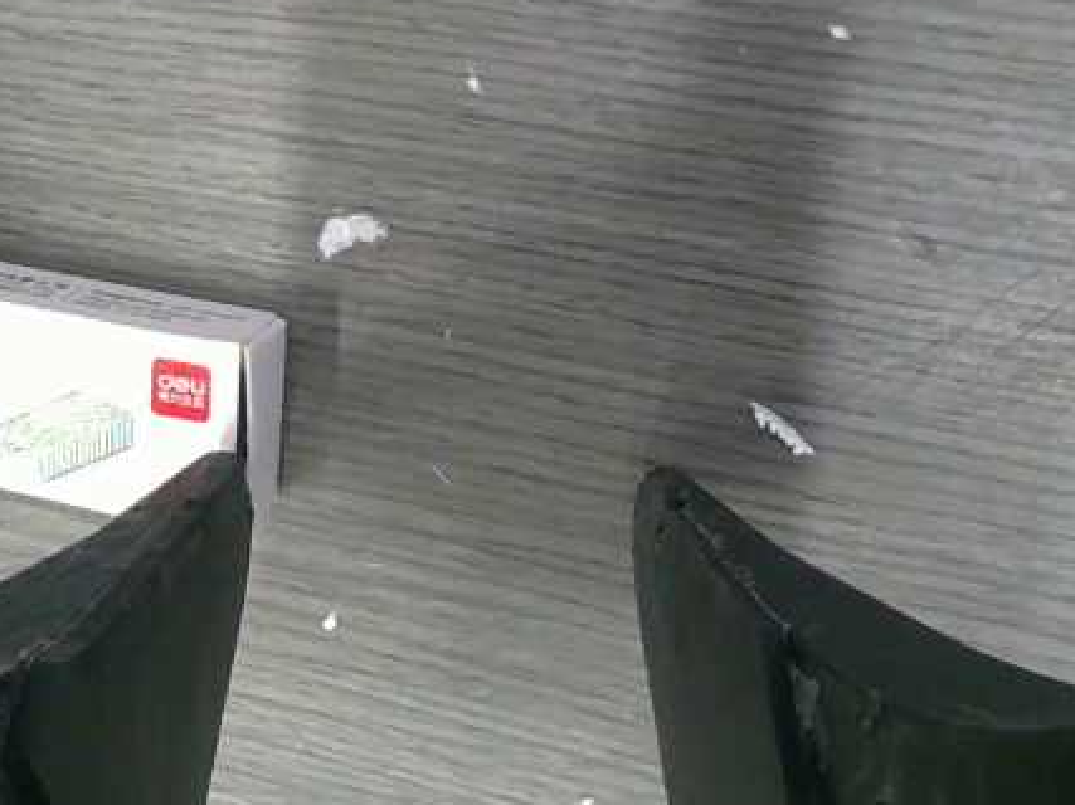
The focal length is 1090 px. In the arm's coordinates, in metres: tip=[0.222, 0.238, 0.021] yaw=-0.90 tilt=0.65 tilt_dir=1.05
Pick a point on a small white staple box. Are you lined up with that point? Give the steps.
Small white staple box: pixel (79, 381)
Spot straight below the gripper: (456, 464)
Error right in the picture ≈ -0.049 m
Error up in the picture ≈ 0.014 m
Picture right, in the arm's axes = (cos(yaw), sin(yaw)) = (cos(-0.90), sin(-0.90)) = (0.622, -0.783)
Picture up, in the arm's axes = (-sin(yaw), cos(yaw)) = (0.783, 0.622)
Move = error right × picture right + error up × picture up = -0.049 × (0.622, -0.783) + 0.014 × (0.783, 0.622) = (-0.020, 0.047) m
Target = tip + move = (0.222, 0.238) + (-0.020, 0.047) = (0.202, 0.285) m
Distance to move = √((-0.020)² + 0.047²) = 0.051 m
Lined up (within 0.02 m)? 0.051 ≥ 0.02, so no
